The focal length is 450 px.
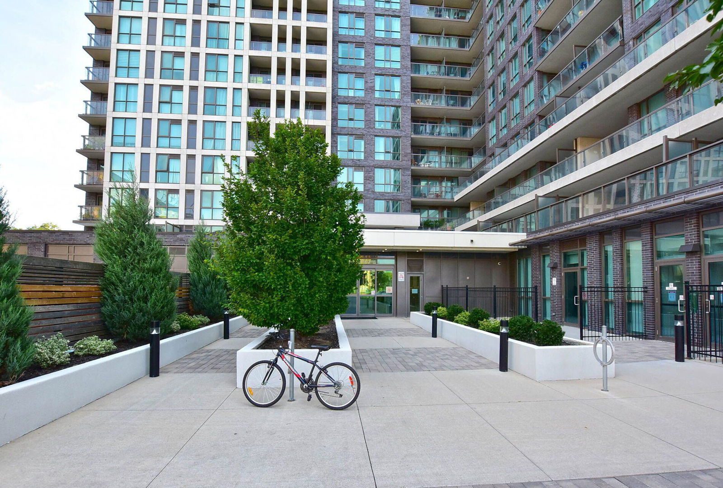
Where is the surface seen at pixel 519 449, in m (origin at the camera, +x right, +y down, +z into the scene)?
(1.66, 2.16, 4.70)

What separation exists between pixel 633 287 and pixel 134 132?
33312mm

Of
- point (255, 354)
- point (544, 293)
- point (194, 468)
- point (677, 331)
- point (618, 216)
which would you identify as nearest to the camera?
point (194, 468)

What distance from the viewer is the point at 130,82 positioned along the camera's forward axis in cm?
3341

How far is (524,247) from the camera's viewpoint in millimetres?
21875

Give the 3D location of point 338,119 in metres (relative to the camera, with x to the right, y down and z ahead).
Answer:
(-1.90, -10.16, 36.44)

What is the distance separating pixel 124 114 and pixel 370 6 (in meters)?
21.8

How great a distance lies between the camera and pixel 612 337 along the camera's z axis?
13891 millimetres

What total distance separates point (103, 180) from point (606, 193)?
32579mm

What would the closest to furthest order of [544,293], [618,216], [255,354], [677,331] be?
[255,354] → [677,331] → [618,216] → [544,293]

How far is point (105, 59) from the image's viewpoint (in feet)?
117

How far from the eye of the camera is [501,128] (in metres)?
32.4

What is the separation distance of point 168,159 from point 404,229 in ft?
60.7

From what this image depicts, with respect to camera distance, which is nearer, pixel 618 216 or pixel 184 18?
pixel 618 216

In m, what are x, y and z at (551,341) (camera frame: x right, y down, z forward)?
(3.67, 1.89, 8.66)

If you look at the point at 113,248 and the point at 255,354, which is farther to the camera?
the point at 113,248

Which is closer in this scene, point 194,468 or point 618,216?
point 194,468

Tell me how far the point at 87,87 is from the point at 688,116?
38659 mm

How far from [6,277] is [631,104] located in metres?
20.7

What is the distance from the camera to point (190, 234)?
90.6 ft

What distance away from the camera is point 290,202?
819 centimetres

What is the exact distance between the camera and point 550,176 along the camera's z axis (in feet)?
74.5

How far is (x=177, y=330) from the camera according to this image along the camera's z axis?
11789mm
